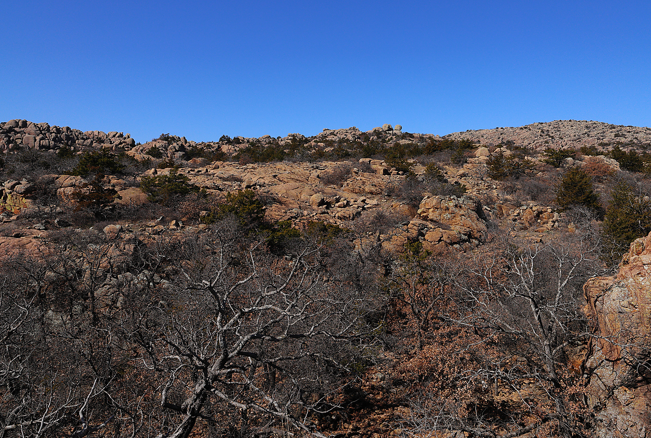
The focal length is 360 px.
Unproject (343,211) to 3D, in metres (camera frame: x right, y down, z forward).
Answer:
(1.00, -0.37, 19.09)

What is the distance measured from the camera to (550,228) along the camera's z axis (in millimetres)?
17529

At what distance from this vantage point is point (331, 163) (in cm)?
3167

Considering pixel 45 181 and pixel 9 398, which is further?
pixel 45 181

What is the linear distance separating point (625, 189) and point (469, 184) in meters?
8.51

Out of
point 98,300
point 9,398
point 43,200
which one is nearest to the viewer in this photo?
point 9,398

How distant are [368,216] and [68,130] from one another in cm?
5977

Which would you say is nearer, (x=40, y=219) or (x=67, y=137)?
(x=40, y=219)

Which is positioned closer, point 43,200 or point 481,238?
point 481,238

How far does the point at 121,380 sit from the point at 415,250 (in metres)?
10.5

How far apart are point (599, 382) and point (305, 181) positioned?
20.4 m

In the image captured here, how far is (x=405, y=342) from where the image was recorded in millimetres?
11038

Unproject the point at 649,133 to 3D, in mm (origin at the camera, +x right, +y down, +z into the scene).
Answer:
(50404, -13124, 54676)

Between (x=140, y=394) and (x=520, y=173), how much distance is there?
26181 millimetres

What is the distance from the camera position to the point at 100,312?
12.0 meters

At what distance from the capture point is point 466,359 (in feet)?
29.8

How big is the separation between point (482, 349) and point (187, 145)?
1892 inches

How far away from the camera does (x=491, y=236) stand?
51.9 feet

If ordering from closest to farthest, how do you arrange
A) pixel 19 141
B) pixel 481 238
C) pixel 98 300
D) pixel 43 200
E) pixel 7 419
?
pixel 7 419, pixel 98 300, pixel 481 238, pixel 43 200, pixel 19 141

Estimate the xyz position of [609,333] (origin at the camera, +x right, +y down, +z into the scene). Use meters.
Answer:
(5.02, 2.03, 6.08)

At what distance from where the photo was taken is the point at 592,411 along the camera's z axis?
21.2ft

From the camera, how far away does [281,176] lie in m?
25.1

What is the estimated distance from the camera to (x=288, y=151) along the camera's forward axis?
37472 millimetres
